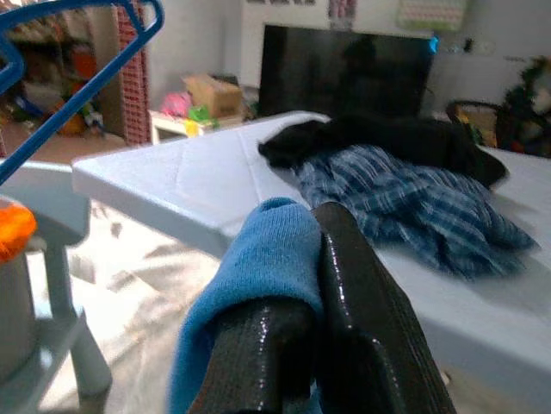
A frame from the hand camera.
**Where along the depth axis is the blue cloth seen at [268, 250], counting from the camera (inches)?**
2.6

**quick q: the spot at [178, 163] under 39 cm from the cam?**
no

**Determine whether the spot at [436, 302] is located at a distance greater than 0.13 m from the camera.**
yes

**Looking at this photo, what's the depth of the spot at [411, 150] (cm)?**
46.6

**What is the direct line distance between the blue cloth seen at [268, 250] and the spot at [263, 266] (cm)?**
0.5

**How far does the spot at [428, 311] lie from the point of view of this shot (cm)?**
30.1

